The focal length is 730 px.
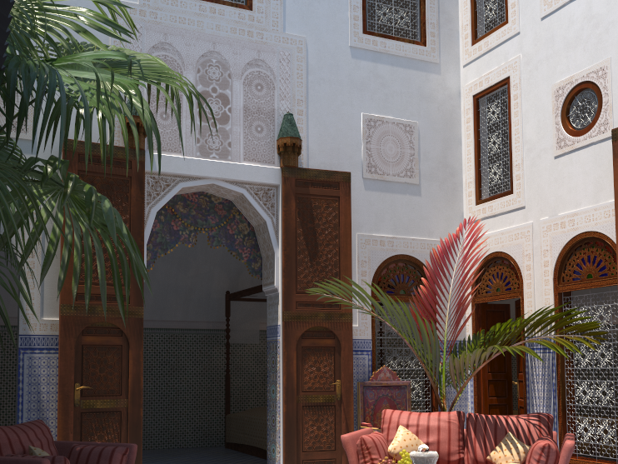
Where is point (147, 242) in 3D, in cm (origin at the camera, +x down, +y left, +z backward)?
(8, 117, -527)

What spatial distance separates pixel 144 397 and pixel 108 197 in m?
3.36

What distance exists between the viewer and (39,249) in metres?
4.92

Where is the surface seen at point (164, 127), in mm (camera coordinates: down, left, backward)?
(-761, 1068, -5466)

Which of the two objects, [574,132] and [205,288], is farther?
[205,288]

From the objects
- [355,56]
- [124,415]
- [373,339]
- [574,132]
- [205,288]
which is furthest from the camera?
[205,288]

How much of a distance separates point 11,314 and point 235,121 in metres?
3.39

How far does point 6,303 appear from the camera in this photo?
288 inches

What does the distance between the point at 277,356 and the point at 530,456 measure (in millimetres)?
2153

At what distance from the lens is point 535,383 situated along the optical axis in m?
5.53

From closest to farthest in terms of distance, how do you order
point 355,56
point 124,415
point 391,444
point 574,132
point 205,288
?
point 391,444 < point 124,415 < point 574,132 < point 355,56 < point 205,288

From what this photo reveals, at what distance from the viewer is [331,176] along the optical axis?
5.89 metres

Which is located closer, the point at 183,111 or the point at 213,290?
the point at 183,111

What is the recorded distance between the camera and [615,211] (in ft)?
16.1

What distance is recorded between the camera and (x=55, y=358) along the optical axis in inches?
190

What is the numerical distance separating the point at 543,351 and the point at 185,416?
13.5ft

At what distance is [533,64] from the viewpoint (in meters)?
5.93

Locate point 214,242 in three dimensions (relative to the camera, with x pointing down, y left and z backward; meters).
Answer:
(0.09, 0.75, -5.78)

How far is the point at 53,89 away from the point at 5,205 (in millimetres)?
565

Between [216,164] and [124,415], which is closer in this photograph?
[124,415]

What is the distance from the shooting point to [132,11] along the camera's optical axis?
552cm

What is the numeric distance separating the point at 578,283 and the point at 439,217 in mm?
1481

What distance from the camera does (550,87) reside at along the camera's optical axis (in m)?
5.74
